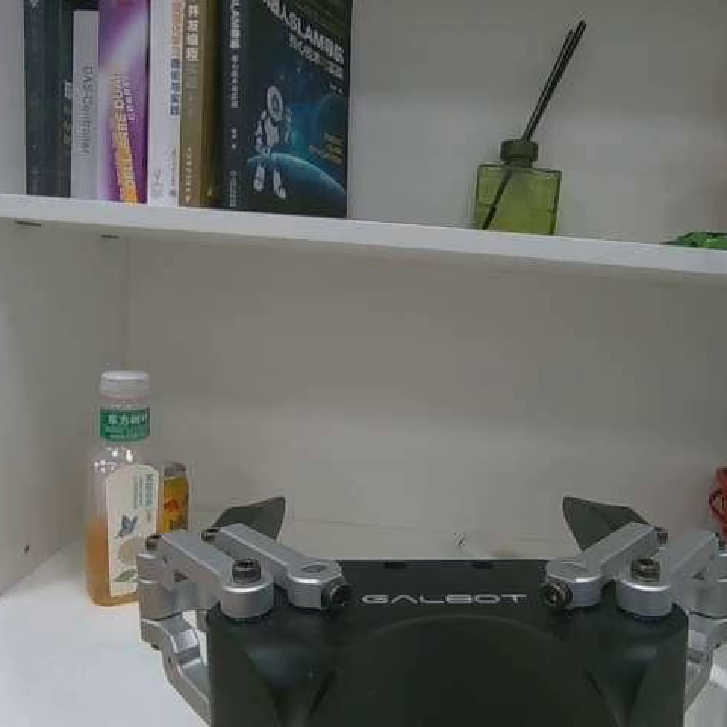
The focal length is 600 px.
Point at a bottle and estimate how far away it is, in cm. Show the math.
Position in the image: (124, 483)
Endpoints: (122, 371), (122, 602)
Size in pixels = 602 − 371 = 231 px
Actual size ≈ 20.2 cm
Depth = focal length × actual size ÷ size in pixels = 600 × 20.2 ÷ 231 = 52.5 cm
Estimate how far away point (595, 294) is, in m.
0.69
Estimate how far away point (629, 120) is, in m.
0.66
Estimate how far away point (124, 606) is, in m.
0.52
